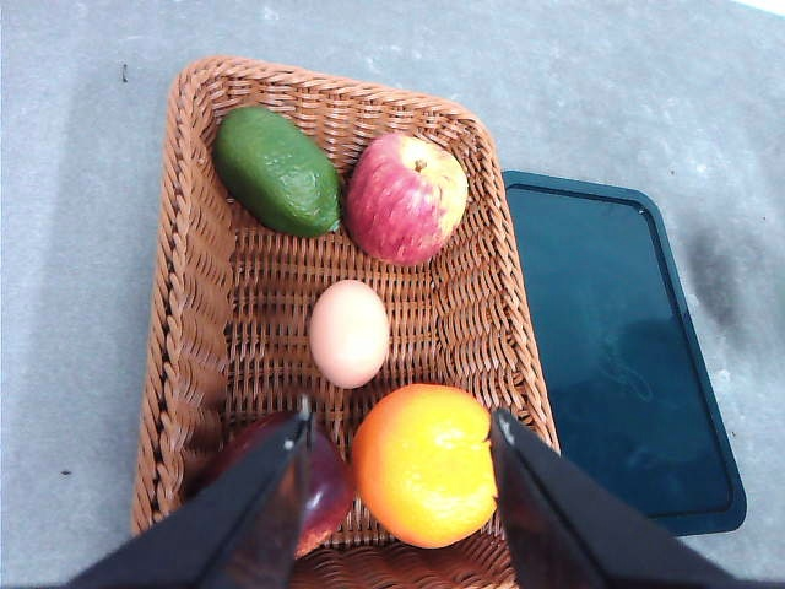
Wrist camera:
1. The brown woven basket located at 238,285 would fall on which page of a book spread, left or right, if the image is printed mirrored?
right
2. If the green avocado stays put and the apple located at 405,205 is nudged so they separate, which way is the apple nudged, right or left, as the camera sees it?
right
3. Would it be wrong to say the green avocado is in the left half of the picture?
no
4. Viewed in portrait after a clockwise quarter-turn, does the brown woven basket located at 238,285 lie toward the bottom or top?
top
